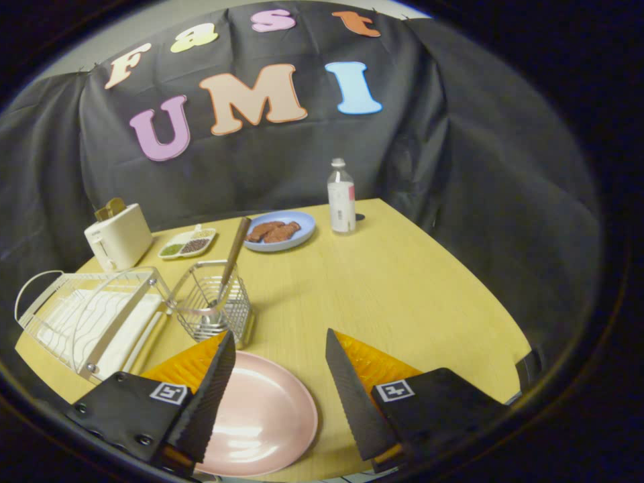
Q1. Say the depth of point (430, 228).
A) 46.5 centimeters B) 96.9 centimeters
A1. B) 96.9 centimeters

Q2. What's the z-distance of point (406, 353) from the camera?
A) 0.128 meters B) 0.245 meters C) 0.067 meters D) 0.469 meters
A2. B) 0.245 meters

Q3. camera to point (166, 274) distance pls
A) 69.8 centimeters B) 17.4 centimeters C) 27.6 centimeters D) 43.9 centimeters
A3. D) 43.9 centimeters

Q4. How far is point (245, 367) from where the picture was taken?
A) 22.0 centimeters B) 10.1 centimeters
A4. A) 22.0 centimeters

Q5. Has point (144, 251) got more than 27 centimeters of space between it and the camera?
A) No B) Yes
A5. B) Yes

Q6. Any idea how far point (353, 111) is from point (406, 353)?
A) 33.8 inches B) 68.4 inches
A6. A) 33.8 inches

